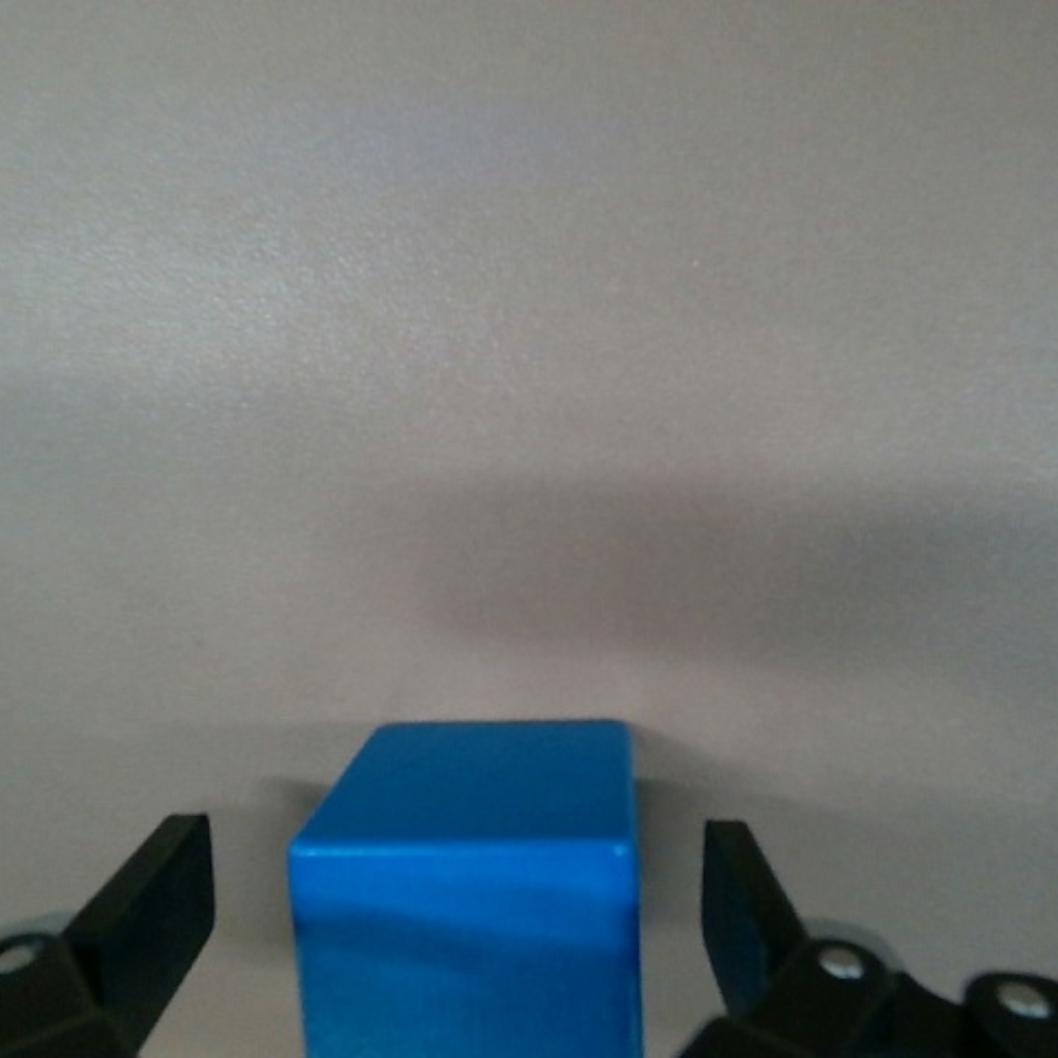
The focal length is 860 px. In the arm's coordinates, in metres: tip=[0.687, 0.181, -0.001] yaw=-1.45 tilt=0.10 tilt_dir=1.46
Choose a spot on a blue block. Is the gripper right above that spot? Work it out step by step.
Blue block: pixel (468, 884)
Going straight down, the gripper lands at: (467, 842)
Offset right in the image ≈ 0.008 m
Offset up in the image ≈ 0.016 m (measured parallel to the ground, though from here the point appears below the landing spot)
Image right, in the arm's axes = (cos(yaw), sin(yaw)) = (cos(-1.45), sin(-1.45)) = (0.121, -0.993)
Image up, in the arm's axes = (-sin(yaw), cos(yaw)) = (0.993, 0.121)
Move = offset right * image right + offset up * image up = 0.008 * (0.121, -0.993) + 0.016 * (0.993, 0.121) = (0.017, -0.006) m
Goal = tip + move = (0.687, 0.181) + (0.017, -0.006) = (0.704, 0.175) m
Distance to move = sqrt(0.017^2 + (-0.006)^2) = 0.018 m
Lined up (within 0.02 m)? 0.018 < 0.02, so yes
